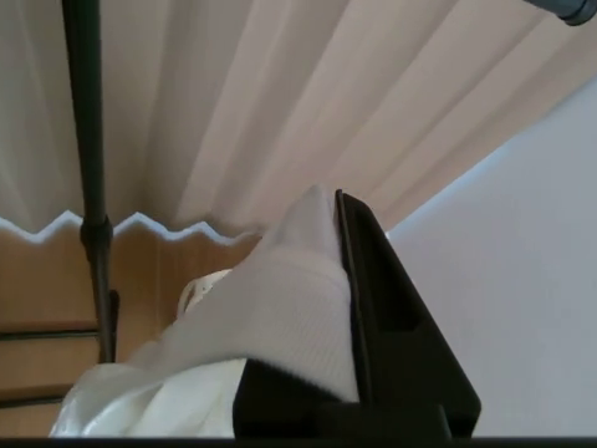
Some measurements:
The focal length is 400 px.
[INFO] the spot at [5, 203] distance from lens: 106 cm.
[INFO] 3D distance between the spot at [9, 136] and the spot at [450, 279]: 122 cm.
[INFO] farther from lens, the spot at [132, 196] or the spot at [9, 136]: The spot at [132, 196].
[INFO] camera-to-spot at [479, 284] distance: 117 cm.
